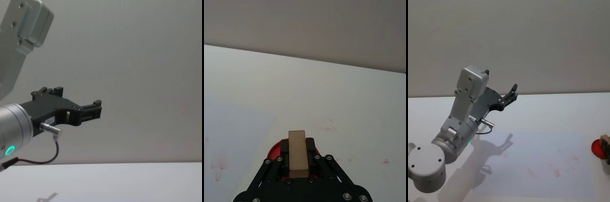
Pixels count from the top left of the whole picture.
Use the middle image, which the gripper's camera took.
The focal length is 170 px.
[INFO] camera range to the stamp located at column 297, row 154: 14.9 cm
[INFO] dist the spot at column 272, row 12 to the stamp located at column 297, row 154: 30.0 cm
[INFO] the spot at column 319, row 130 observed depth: 23.9 cm
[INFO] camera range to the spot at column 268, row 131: 23.0 cm
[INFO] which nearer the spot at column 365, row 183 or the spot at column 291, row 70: the spot at column 365, row 183
